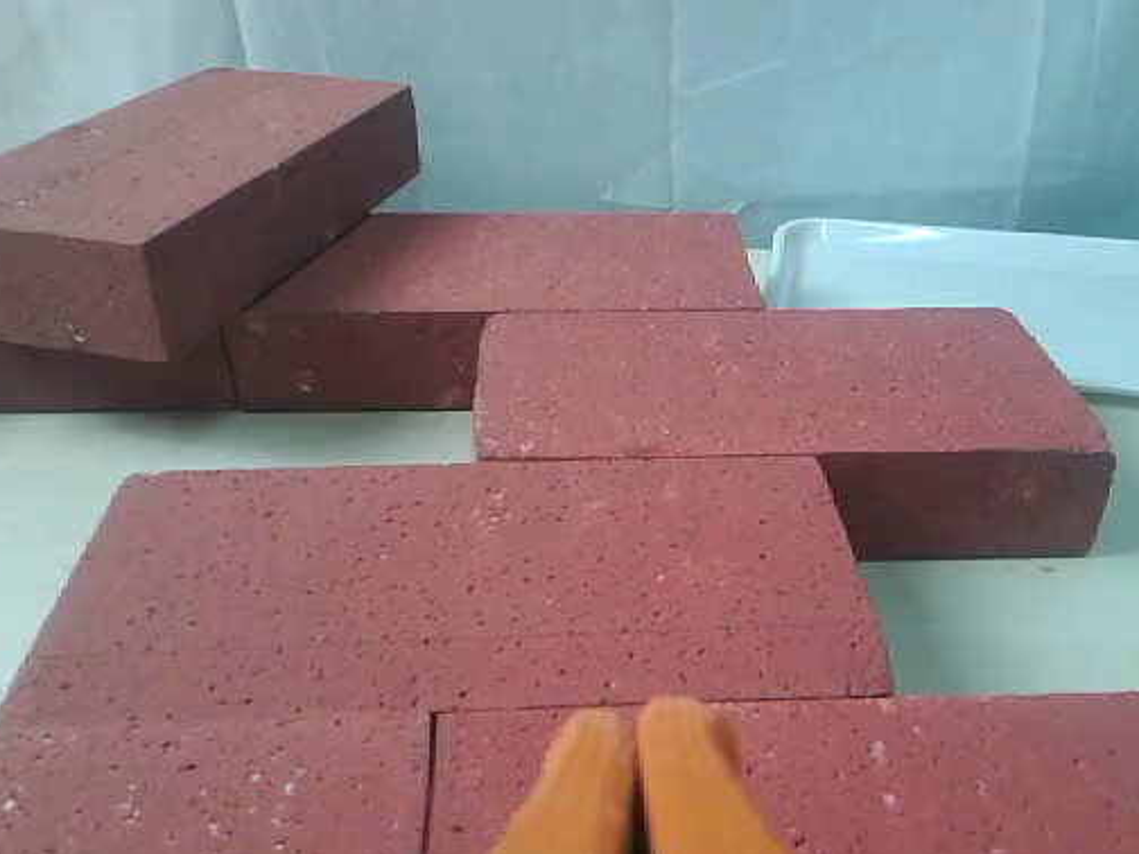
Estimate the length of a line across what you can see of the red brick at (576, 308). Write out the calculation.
Real span ≈ 22.3 cm
Edge pixels: (246, 314), (759, 306)
Span in the image = √((759 − 246)² + (314 − 306)²) = 513 px
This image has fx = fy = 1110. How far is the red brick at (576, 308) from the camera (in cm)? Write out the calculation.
Distance = focal length × real span ÷ span in the image = 1110 × 22.3 ÷ 513 = 48.3 cm
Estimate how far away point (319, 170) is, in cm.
51.4
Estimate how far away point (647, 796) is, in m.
0.095
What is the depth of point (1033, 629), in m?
0.405
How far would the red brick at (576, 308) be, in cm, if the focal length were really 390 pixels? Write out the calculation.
Distance = focal length × real span ÷ span in the image = 390 × 22.3 ÷ 513 = 17.0 cm
